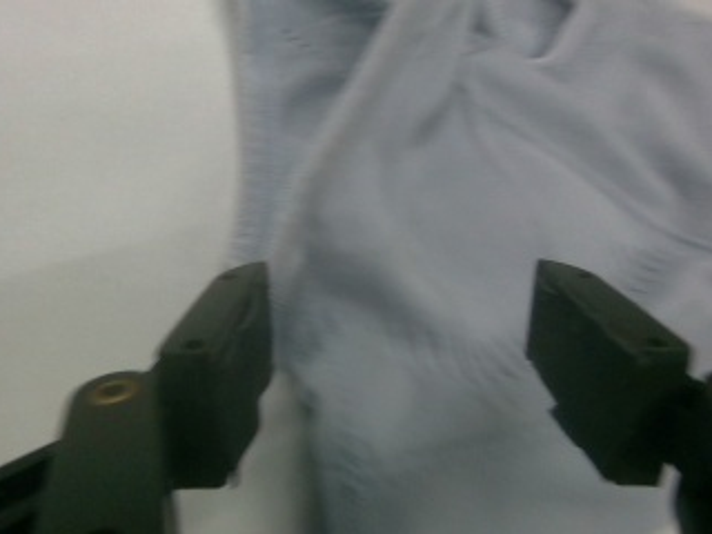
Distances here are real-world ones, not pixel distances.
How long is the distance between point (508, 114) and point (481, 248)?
2.78 inches

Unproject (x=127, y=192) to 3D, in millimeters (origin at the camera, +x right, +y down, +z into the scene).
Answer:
(-71, -23, 149)

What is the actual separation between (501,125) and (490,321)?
92 mm

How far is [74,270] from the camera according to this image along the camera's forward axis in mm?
135

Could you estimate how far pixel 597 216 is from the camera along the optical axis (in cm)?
18.8

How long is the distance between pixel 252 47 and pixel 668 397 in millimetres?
176

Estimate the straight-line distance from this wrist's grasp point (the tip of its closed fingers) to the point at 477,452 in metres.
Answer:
0.042

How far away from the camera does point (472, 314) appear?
0.134m

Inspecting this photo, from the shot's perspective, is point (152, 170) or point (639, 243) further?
point (639, 243)

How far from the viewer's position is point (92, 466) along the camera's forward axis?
51 mm

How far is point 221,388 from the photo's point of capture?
0.222 feet

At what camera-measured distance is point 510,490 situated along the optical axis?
0.118 meters

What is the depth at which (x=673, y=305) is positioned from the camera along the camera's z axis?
0.188 metres

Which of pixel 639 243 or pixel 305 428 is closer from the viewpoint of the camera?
pixel 305 428

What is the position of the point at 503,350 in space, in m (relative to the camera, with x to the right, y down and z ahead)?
(0.040, 0.023, 0.131)

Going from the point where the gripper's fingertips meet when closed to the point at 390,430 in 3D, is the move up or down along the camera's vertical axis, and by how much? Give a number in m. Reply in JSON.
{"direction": "down", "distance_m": 0.029}

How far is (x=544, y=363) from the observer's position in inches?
3.30

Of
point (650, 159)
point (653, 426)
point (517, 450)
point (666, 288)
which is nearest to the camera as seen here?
point (653, 426)

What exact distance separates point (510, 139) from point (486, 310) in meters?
0.084

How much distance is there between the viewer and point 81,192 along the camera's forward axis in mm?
144

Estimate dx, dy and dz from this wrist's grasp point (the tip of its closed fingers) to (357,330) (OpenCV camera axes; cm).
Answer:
(-0.9, 0.8, 0.6)

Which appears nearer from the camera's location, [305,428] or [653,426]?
[653,426]

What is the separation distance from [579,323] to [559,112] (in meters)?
0.159

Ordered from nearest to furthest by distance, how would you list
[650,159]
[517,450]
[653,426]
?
[653,426] → [517,450] → [650,159]

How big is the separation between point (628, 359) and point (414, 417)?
0.057 meters

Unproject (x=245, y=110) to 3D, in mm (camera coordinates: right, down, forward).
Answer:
(-40, -57, 174)

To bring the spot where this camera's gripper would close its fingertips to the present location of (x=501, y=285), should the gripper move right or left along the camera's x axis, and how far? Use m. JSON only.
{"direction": "right", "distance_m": 0.036}
